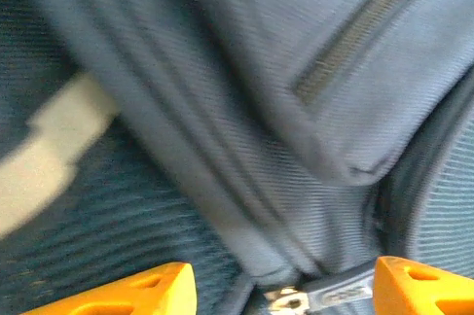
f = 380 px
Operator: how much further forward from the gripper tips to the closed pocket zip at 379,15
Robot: 3.2 centimeters.
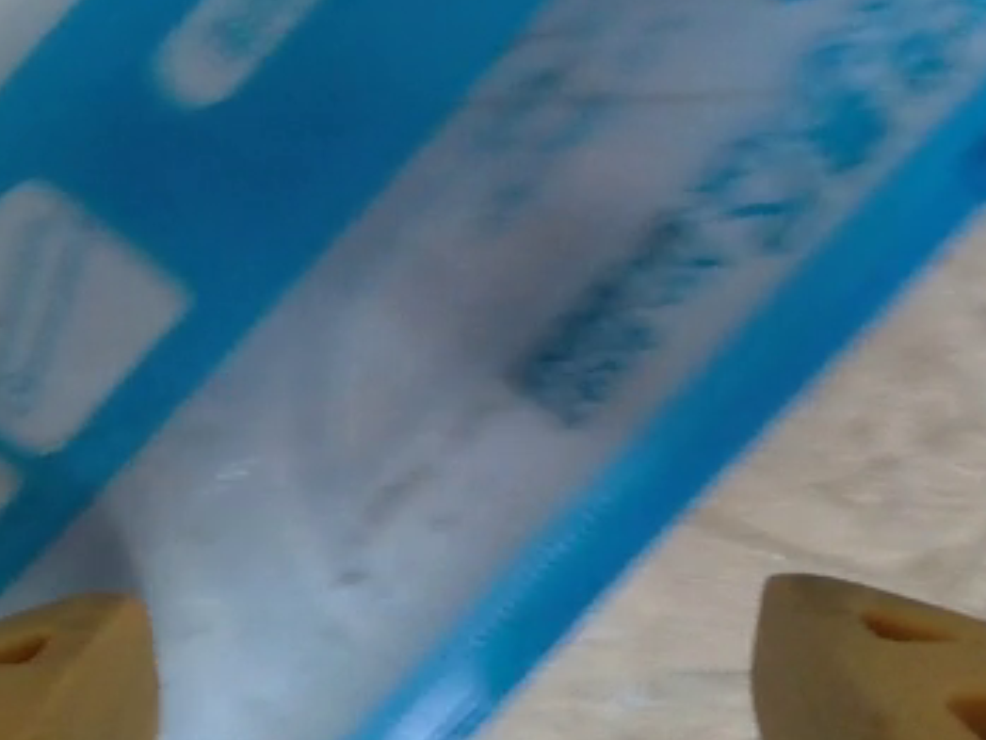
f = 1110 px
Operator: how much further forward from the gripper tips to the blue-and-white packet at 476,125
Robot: 2.0 centimeters.
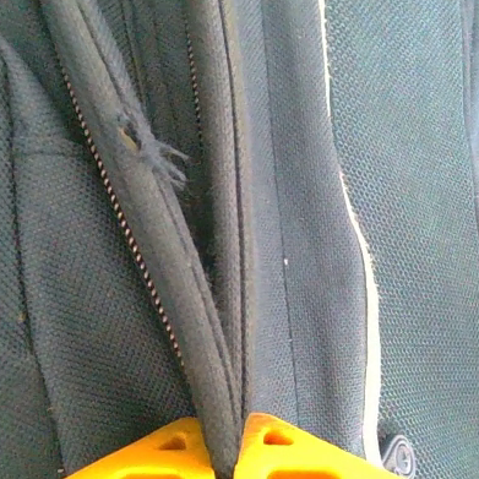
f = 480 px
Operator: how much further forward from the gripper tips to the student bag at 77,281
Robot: 0.8 centimeters.
